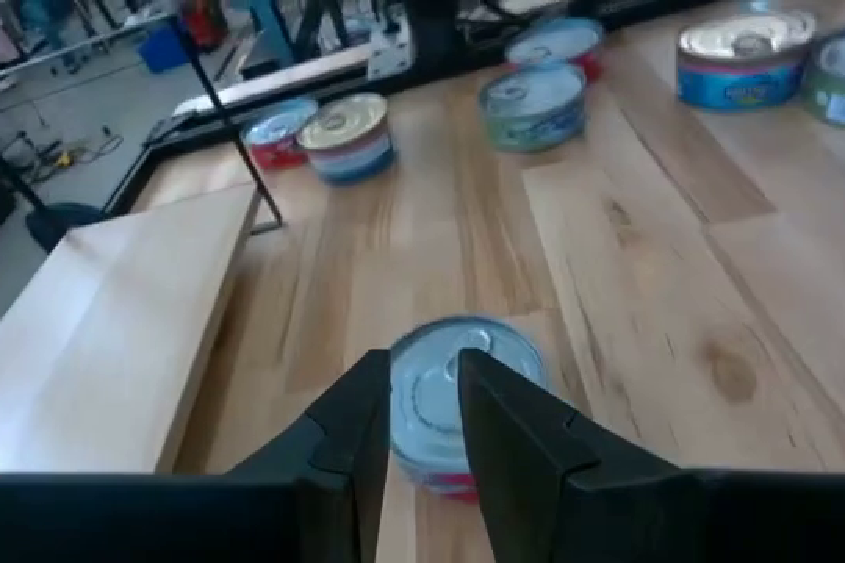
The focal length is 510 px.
camera view, up or down, to get the fingers pointed at the green-labelled can located at (844, 69)
Answer: Up
Compute the lateral displacement of the gold-lidded tin located at (740, 52) from the center of the fingertips. Roughly is fine.
Answer: Right 23 cm
Needed: the hand-frame displacement taking the fingertips to the silver-lidded can located at (534, 99). Roughly is fine.
Answer: Right 11 cm, up 6 cm, forward 33 cm
Work out how far the gold-lidded tin located at (740, 52) is from the camera's viewpoint. Roughly is fine.
Answer: Approx. 34 cm
How far do you have to raise or lower the gripper, in its own frame, to point straight at the gold-lidded tin located at (740, 52)? Roughly is fine.
Answer: Up 9 cm
The green-labelled can located at (844, 69) is how far from the camera? Roughly is fine.
Answer: Approx. 31 cm
In order to align with the green-labelled can located at (844, 69), should the arm translate left or right?
Answer: Right
